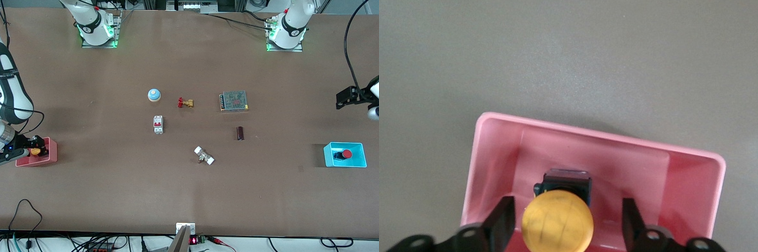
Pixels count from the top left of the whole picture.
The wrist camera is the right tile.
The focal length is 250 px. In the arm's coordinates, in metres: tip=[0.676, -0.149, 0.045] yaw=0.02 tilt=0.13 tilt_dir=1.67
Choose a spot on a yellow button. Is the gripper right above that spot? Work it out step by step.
Yellow button: pixel (558, 227)
Spot straight below the gripper: (570, 209)
Offset right in the picture ≈ -0.004 m
Offset up in the picture ≈ 0.003 m
Picture right, in the arm's axes = (cos(yaw), sin(yaw)) = (cos(0.02), sin(0.02)) = (1.000, 0.020)
Picture up, in the arm's axes = (-sin(yaw), cos(yaw)) = (-0.020, 1.000)
Move = offset right × picture right + offset up × picture up = -0.004 × (1.000, 0.020) + 0.003 × (-0.020, 1.000) = (-0.004, 0.003) m
Target = tip + move = (0.676, -0.149) + (-0.004, 0.003) = (0.672, -0.146) m
Length of the move = √((-0.004)² + 0.003²) = 0.005 m
Lined up (within 0.02 m)? 0.005 < 0.02, so yes
